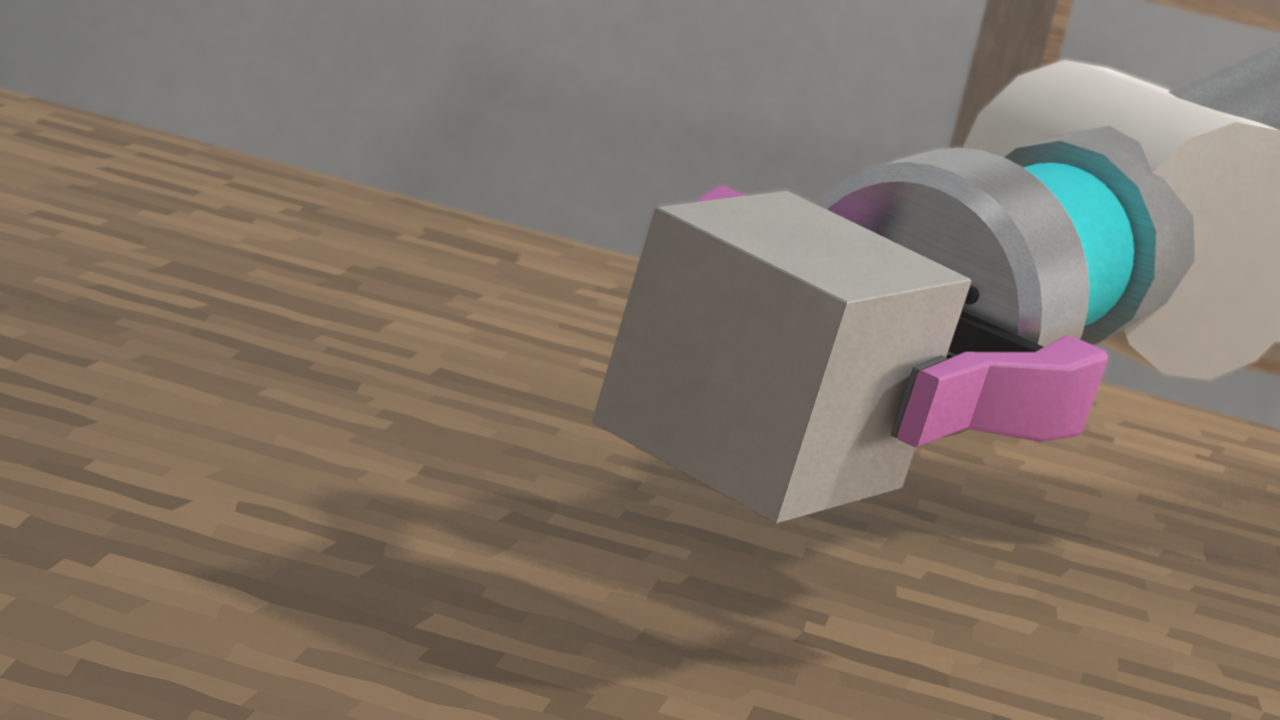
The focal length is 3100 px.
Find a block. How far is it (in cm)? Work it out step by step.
Location: (775, 351)
Edges: (626, 305), (902, 397)
Span in pixels = sqrt((902 - 626)^2 + (397 - 305)^2) = 291 px
True span ≈ 7.1 cm
Depth = focal length * true span / span in pixels = 3100 * 7.1 / 291 = 75.6 cm
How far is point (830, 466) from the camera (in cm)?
74.3
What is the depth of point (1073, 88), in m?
0.984
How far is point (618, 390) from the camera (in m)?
0.756
